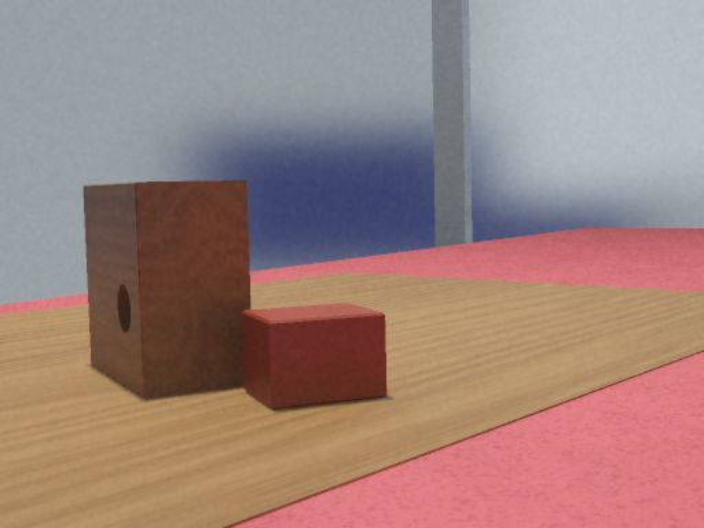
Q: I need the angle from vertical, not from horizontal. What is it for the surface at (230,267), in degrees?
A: 0 degrees
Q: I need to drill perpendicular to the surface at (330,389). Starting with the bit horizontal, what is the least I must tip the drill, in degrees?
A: 0 degrees
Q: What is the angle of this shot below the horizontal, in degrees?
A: 5 degrees
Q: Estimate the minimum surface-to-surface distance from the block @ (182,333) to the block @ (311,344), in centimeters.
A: 1 centimetre
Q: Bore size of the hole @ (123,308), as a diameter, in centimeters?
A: 2 centimetres
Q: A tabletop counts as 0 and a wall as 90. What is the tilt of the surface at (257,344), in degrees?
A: 90 degrees
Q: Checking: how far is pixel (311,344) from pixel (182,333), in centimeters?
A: 6 centimetres
